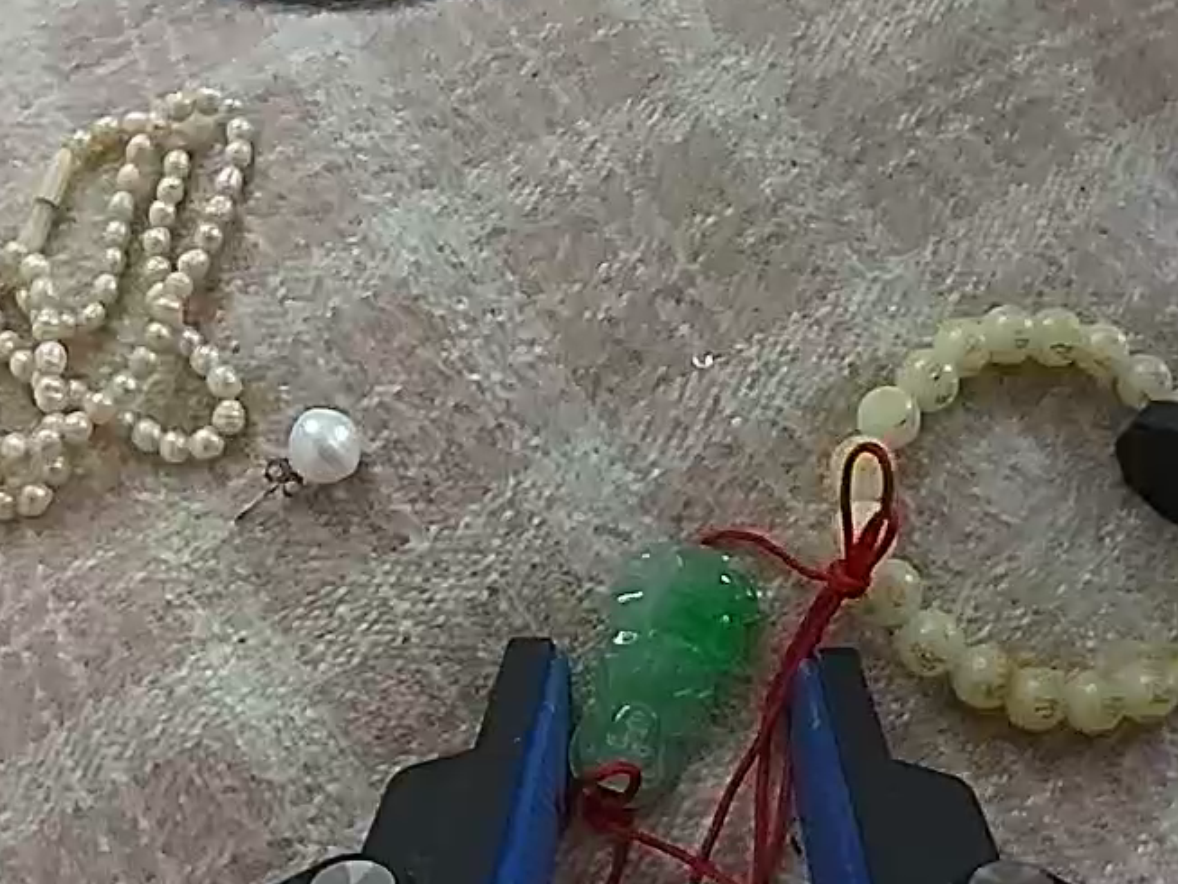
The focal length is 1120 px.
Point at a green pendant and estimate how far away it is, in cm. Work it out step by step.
Location: (670, 641)
Edges: (627, 760), (723, 552)
Apparent size = sqrt((723 - 627)^2 + (760 - 552)^2) = 229 px
True size ≈ 2.6 cm
Distance from the camera = focal length * true size / apparent size = 1120 * 2.6 / 229 = 12.7 cm
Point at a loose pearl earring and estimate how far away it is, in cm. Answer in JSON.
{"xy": [318, 451], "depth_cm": 12.5}
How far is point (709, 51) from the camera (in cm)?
15.8
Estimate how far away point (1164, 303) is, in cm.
14.7
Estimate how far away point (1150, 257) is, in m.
0.150
